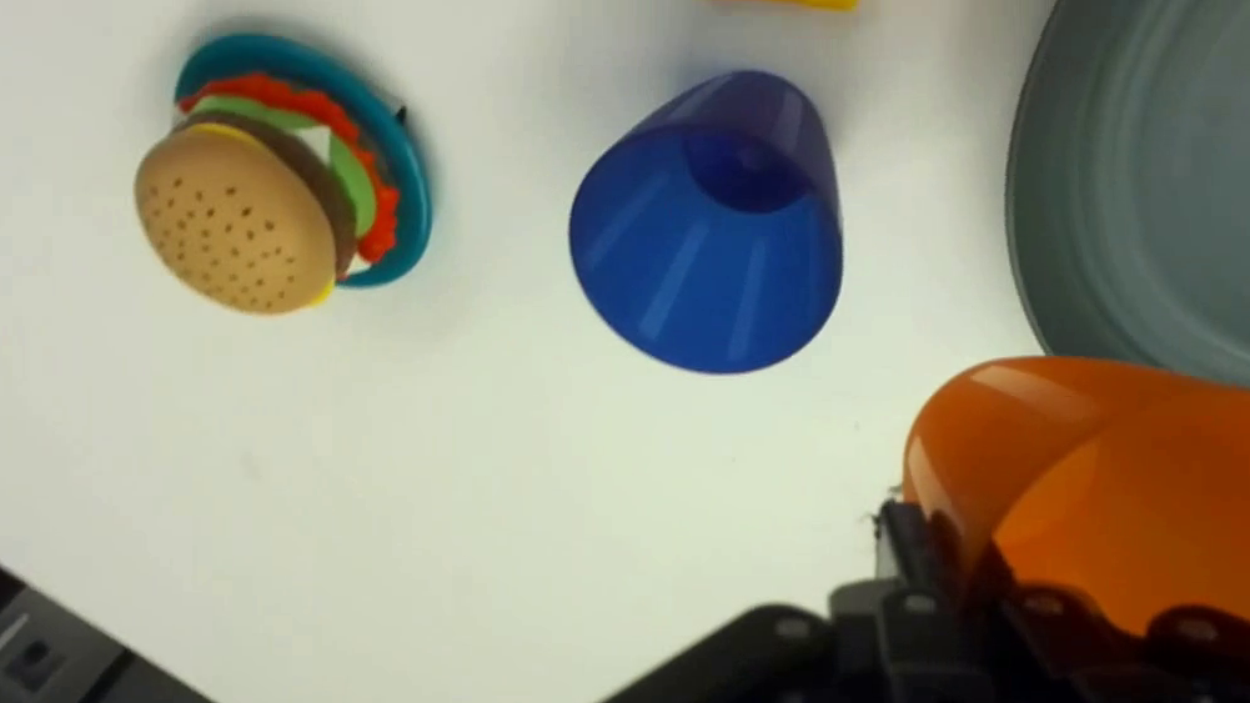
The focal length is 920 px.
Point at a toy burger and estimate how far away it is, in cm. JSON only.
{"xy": [282, 194], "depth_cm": 29.5}
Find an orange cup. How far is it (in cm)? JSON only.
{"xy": [1165, 491], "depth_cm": 20.3}
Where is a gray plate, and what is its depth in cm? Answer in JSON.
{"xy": [1231, 116], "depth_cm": 28.0}
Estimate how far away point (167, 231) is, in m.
0.302
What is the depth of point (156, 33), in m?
0.329
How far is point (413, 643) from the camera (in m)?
0.568
